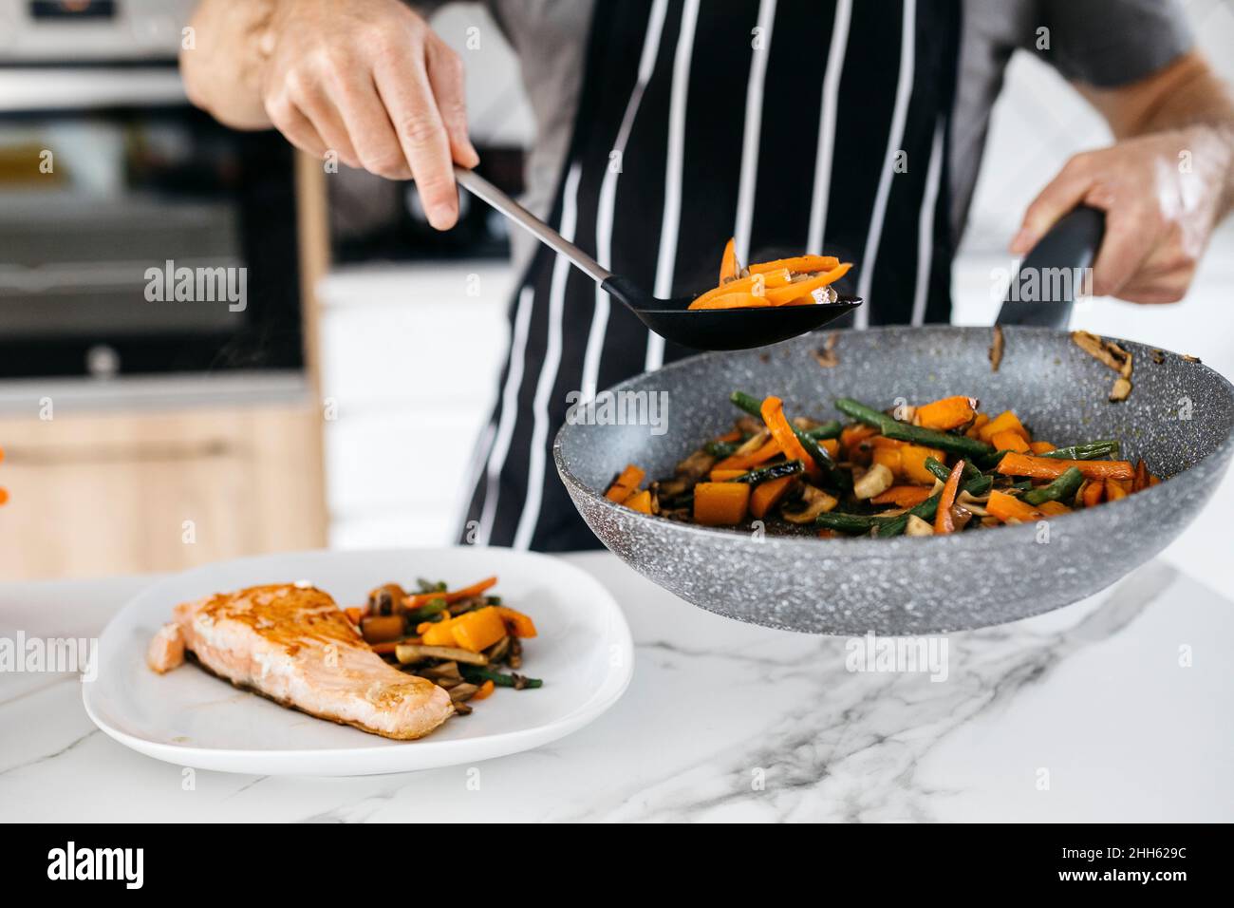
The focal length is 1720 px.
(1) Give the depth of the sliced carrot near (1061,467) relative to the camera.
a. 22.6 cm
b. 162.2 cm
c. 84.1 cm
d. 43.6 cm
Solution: c
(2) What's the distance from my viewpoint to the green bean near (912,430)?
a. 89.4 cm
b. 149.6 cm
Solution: a
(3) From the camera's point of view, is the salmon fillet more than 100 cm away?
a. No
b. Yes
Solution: a
